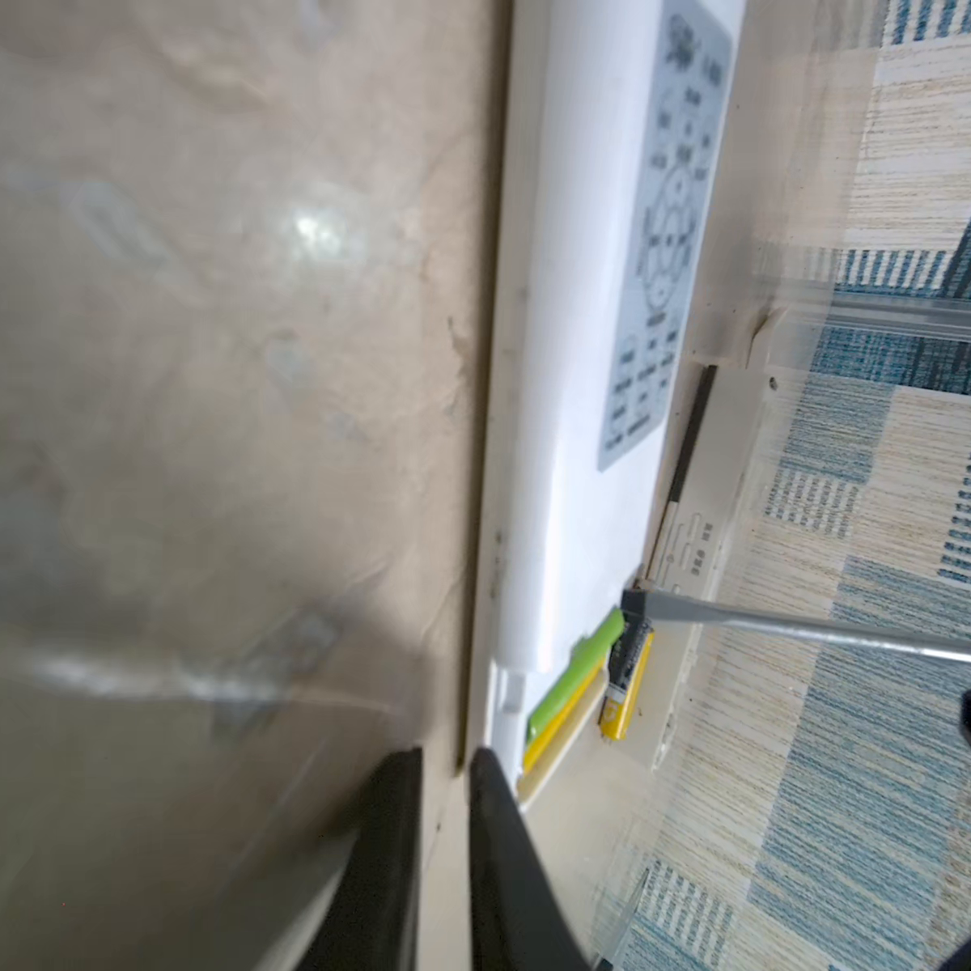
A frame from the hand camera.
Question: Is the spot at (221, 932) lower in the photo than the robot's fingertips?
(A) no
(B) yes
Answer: B

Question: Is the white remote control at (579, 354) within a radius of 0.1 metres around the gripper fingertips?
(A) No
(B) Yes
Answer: B

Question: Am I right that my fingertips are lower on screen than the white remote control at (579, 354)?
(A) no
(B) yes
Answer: B

